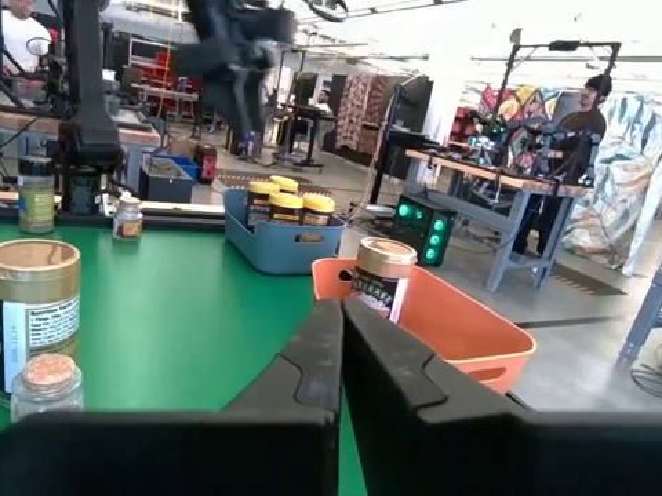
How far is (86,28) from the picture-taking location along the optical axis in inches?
23.51

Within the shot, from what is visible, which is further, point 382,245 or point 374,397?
point 382,245

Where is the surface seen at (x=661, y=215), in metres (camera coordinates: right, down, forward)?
(3.208, -0.317, 4.640)

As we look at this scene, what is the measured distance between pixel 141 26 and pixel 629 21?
4.643 m

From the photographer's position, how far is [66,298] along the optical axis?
0.294 m

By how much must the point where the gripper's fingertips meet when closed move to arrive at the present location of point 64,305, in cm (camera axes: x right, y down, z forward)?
(-18.5, 2.1, 18.3)

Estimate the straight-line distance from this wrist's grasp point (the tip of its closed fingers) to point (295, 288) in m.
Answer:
0.532

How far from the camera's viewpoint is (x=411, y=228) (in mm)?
3698

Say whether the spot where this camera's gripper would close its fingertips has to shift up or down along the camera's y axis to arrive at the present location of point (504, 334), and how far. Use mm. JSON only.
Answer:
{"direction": "down", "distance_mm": 62}

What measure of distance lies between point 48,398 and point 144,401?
3.83 inches

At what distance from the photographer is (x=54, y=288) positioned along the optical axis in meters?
0.284

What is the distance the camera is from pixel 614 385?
2416 mm

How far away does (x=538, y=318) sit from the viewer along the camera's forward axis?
3079 millimetres

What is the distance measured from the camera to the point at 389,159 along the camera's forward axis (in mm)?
4418

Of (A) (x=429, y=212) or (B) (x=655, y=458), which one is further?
(A) (x=429, y=212)

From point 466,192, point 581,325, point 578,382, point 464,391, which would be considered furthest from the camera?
point 466,192

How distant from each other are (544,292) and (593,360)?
3.488ft

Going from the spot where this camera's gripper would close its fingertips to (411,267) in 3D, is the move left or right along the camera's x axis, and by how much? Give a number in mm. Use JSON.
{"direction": "right", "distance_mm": 82}

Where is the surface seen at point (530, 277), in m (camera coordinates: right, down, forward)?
(1.683, 0.252, 3.958)

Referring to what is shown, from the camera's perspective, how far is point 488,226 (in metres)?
3.338

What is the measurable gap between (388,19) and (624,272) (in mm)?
3625

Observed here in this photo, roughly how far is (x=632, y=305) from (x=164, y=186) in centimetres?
375.5

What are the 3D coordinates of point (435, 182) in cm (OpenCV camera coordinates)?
(88.0, -56.2, 392.1)

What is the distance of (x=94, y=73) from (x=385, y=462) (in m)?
0.703

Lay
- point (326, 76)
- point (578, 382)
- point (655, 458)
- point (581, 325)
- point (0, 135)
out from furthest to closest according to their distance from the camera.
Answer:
point (326, 76)
point (581, 325)
point (578, 382)
point (0, 135)
point (655, 458)

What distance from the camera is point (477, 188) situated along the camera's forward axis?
11.827 ft

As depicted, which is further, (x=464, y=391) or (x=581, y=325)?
(x=581, y=325)
